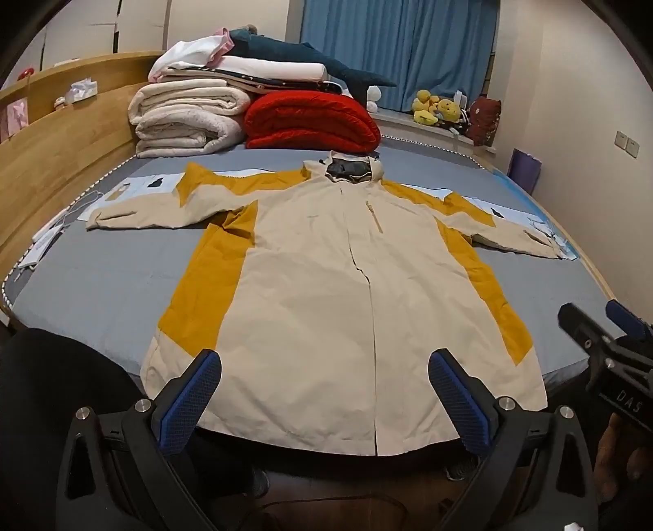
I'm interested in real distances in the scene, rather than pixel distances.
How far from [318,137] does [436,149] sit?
88.4 centimetres

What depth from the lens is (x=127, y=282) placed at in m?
0.366

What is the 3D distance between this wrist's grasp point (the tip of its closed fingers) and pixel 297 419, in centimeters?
18.0

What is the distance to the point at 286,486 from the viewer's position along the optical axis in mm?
431

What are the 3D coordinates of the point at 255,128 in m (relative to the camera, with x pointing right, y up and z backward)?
(-0.283, 0.608, -0.862)

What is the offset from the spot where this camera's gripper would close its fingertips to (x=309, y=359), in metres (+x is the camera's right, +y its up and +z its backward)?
(-0.020, -0.068, -0.173)

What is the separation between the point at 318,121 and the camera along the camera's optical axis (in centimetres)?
86.4

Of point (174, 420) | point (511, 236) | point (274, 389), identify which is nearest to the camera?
point (174, 420)

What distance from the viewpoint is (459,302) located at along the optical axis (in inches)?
15.08

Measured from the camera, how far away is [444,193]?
789 mm

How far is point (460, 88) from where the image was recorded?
1.496m

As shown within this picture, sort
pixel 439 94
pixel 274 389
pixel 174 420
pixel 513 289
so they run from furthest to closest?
1. pixel 439 94
2. pixel 513 289
3. pixel 274 389
4. pixel 174 420

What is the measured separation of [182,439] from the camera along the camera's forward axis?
2.56 inches

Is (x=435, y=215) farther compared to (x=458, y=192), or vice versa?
(x=458, y=192)

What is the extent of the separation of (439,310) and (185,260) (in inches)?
18.14

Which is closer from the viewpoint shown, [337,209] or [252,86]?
[337,209]

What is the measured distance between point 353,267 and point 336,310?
0.104 m

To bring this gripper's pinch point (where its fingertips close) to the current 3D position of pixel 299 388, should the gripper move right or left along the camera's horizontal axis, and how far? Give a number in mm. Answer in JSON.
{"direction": "left", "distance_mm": 30}

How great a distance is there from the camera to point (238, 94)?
79.3 centimetres

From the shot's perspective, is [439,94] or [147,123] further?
[439,94]

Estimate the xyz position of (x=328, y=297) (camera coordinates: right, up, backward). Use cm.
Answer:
(0.4, -3.0, -37.5)

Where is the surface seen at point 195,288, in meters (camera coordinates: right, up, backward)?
(-0.205, -0.017, -0.358)

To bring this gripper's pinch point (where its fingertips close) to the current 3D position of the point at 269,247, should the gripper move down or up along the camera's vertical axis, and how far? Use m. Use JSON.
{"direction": "up", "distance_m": 0.090}

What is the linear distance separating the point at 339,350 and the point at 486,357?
23.3 cm

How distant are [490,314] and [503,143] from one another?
1601 mm

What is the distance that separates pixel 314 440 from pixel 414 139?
64.58 inches

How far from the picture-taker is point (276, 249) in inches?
17.92
